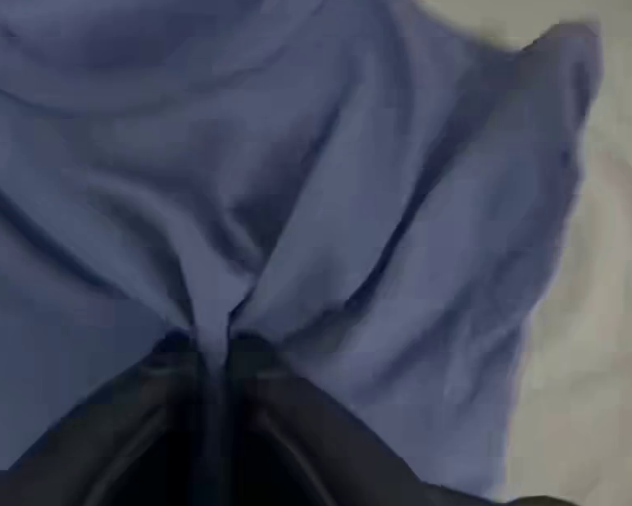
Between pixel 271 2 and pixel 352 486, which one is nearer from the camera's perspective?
pixel 352 486

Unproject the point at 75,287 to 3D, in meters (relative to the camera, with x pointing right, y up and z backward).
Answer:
(-0.070, -0.013, -0.126)

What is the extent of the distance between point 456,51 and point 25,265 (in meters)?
0.171

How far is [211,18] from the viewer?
141mm

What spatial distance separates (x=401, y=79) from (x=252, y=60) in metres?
0.055

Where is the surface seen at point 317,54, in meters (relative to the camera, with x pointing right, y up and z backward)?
(0.002, 0.068, -0.152)

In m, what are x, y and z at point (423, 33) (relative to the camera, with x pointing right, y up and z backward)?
(0.044, 0.081, -0.162)

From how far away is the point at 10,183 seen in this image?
0.380ft

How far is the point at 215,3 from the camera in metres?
0.141

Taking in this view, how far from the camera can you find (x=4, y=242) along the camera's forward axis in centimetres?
12.0

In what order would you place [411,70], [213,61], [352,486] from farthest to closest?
1. [411,70]
2. [213,61]
3. [352,486]

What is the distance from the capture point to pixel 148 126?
131mm

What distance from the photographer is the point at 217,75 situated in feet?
0.454

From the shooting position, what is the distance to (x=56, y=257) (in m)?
0.125

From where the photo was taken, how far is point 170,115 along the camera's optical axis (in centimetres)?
13.3

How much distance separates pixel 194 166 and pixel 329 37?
0.226ft

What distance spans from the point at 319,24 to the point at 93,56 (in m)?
0.081

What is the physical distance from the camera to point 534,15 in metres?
0.188

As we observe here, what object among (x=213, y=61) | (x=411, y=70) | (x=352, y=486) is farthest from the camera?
(x=411, y=70)

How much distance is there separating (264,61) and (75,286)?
9.5cm

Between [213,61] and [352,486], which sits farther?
[213,61]

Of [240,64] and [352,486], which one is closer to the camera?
[352,486]
